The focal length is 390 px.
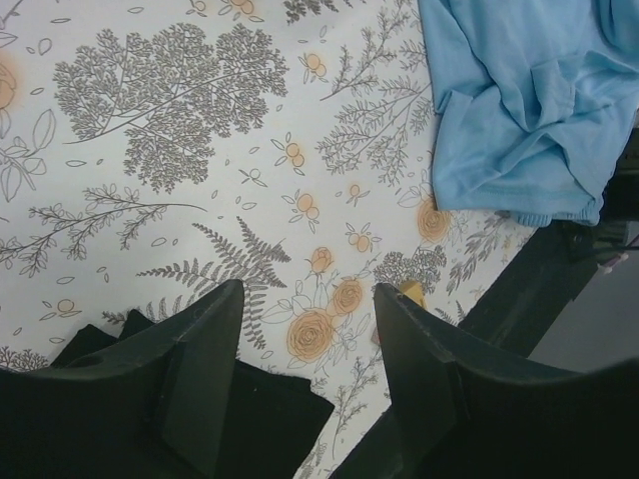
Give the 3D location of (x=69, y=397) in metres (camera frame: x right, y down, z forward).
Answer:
(-0.030, 0.019, 0.045)

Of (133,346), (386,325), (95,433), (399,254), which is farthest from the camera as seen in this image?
(399,254)

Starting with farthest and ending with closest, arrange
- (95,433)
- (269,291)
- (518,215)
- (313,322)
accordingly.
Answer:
(518,215) > (313,322) > (269,291) > (95,433)

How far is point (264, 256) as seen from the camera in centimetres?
26.4

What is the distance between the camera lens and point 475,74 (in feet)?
1.077

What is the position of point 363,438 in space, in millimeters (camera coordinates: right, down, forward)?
(37, 171, 334)

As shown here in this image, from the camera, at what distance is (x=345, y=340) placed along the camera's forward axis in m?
0.309

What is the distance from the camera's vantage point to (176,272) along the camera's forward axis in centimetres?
23.6

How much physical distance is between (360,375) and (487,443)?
0.276 metres

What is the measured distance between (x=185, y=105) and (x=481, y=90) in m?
0.247

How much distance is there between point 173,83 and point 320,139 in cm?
10.1

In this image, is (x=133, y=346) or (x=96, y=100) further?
(x=96, y=100)

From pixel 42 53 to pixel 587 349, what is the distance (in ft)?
2.112

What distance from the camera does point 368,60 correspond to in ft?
0.935

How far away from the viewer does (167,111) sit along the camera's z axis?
221 millimetres

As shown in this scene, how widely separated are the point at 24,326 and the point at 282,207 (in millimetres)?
160

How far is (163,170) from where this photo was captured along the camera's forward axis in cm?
22.4

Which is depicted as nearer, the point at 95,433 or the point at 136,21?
the point at 95,433

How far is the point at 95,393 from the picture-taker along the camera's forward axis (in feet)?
0.165

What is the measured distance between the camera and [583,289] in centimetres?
49.5

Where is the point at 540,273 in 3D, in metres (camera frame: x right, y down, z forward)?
(0.246, 0.038, 0.440)

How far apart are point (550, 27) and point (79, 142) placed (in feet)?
1.310

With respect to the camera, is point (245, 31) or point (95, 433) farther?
point (245, 31)
